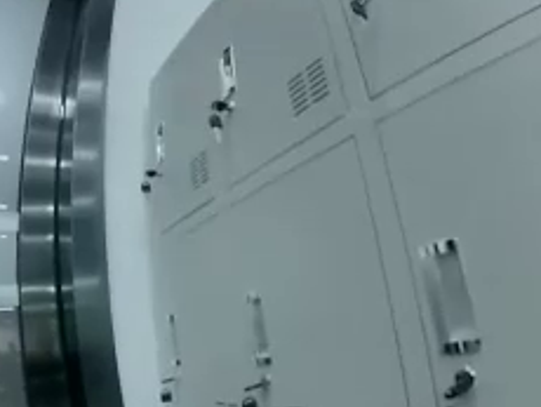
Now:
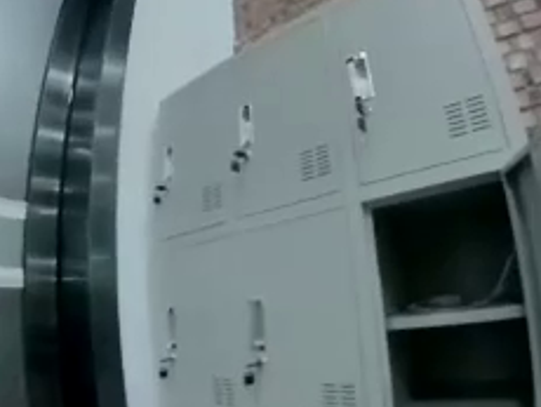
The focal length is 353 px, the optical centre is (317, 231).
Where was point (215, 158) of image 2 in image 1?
[197, 122]
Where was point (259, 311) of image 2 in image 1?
[260, 312]
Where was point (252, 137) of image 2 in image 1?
[235, 82]
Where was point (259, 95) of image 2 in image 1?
[240, 31]
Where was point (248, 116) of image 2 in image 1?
[229, 60]
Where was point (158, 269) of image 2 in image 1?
[159, 270]
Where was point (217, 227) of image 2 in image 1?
[207, 206]
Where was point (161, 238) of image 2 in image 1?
[158, 234]
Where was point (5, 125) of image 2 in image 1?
out of view
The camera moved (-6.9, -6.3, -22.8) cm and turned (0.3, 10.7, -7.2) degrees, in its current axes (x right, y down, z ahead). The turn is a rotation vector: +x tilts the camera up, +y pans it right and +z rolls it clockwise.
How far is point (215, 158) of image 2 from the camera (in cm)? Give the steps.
Same point in image 1: (197, 122)
Lens distortion: too large to triangulate
Estimated depth ≈ 83.1 cm
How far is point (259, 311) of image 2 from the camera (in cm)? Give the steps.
Same point in image 1: (260, 312)
Lens distortion: small
Corrected for the turn = (260, 312) rotated by (-0.3, -10.7, 7.2) degrees = (179, 306)
Parallax in x = 179 - 259 = -80 px
Pixels from centre = 179 - 317 = -138 px
Depth = (focal length × move right - pixels from centre × move ahead) / parallax = (353 × (-6.9) - (-138) × (-22.8)) / (-80) = (-2435.7 - 3146.4) / (-80) = -5582.1 / (-80) = 69.8 cm
